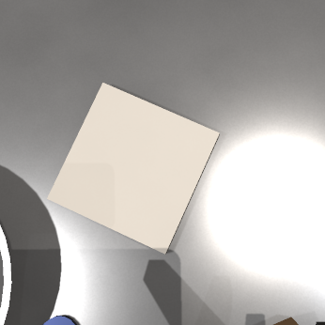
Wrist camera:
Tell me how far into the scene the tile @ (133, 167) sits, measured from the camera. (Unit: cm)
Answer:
23.2
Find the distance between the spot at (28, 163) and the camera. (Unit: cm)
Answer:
24.4
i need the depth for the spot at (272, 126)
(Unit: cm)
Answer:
23.6
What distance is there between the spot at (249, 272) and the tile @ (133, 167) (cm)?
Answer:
6.6
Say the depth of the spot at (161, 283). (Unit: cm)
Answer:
23.2
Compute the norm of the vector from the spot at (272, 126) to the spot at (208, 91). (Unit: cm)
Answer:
3.2
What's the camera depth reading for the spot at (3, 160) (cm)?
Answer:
24.5
